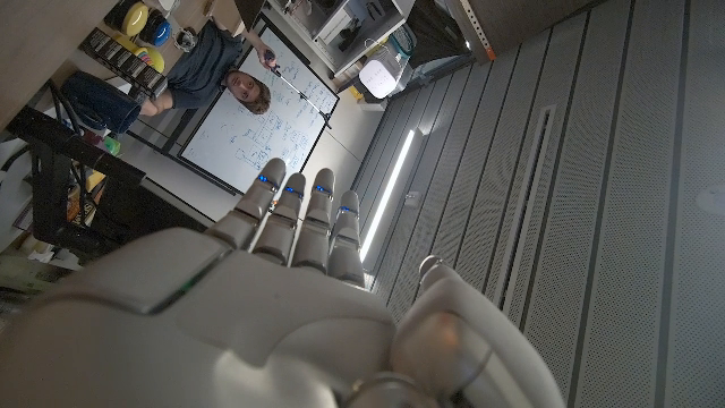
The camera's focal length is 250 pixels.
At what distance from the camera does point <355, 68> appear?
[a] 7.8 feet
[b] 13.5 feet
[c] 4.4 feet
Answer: a
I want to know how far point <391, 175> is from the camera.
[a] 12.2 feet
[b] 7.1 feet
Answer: b
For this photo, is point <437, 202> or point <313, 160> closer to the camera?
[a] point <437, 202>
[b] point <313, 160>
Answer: a
